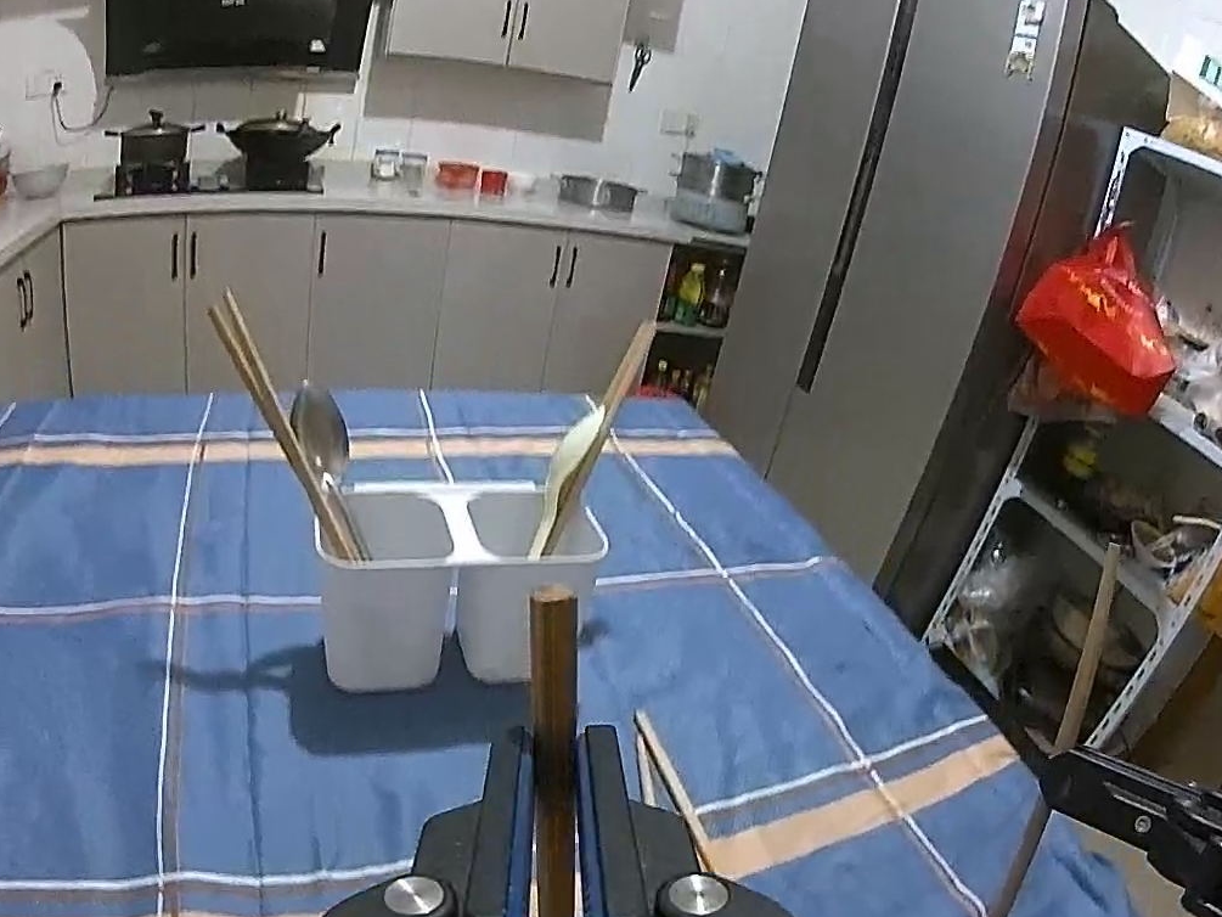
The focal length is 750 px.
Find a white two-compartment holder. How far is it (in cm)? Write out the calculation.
Pixel: (361, 596)
Endpoints: (320, 592), (597, 570)
Span in the image = sqrt((597 - 320)**2 + (592 - 570)**2) = 278 px
Real span ~ 14.4 cm
Depth = focal length * real span / span in the image = 750 * 14.4 / 278 = 38.8 cm
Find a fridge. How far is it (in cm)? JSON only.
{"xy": [962, 102], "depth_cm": 123.1}
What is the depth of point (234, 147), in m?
2.093
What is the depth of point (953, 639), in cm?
169.6
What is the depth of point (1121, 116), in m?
1.095
